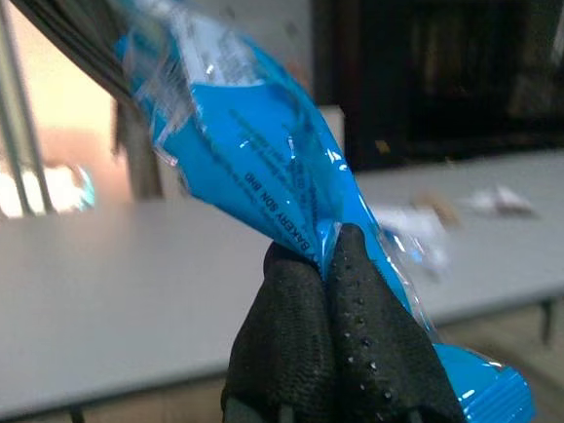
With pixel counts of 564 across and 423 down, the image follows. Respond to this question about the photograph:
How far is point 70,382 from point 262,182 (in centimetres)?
30.1

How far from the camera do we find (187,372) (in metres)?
0.313

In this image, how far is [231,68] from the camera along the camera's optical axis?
0.116m

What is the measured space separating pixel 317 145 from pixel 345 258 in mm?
42

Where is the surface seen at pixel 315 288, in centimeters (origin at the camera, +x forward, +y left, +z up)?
(6.9, -0.6, -1.3)

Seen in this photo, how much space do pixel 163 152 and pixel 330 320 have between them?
6.6 centimetres

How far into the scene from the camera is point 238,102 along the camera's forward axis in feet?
0.351

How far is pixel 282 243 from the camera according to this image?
8.6cm

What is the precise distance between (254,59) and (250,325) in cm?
8.6

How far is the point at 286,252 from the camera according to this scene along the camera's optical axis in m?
0.082

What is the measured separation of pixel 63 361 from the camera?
0.334 meters

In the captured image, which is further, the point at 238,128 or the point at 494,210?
the point at 494,210

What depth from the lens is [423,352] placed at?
2.38 inches

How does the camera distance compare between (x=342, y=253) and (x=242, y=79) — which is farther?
(x=242, y=79)

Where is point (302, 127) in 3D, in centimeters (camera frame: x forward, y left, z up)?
(10.9, -0.5, 2.3)

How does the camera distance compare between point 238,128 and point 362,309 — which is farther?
point 238,128

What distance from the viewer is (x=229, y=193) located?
0.090m

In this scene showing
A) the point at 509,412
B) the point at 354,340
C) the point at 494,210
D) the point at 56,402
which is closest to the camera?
the point at 354,340

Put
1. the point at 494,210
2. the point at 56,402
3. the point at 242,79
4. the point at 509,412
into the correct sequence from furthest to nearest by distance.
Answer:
1. the point at 494,210
2. the point at 56,402
3. the point at 242,79
4. the point at 509,412

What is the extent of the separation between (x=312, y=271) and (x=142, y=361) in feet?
0.999

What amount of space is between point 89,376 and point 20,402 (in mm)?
45

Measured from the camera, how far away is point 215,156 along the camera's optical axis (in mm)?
93

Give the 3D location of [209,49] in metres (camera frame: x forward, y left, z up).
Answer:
(0.118, 0.021, 0.048)
